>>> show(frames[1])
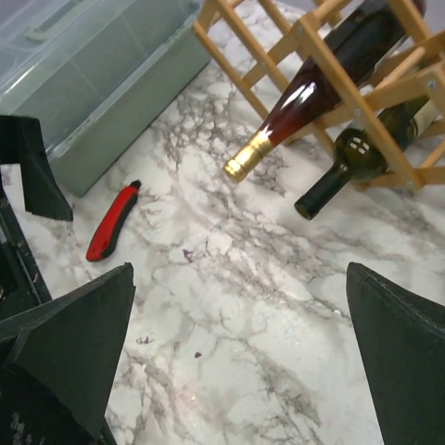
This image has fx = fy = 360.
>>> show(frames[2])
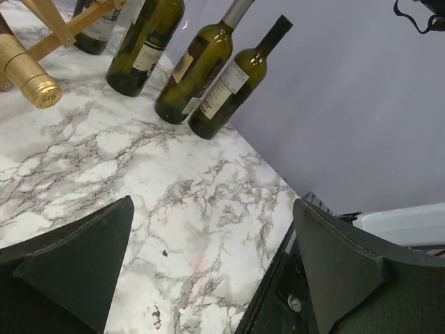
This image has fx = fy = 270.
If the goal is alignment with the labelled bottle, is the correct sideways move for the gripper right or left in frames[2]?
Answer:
Left.
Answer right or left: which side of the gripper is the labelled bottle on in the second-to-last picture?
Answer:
Right.
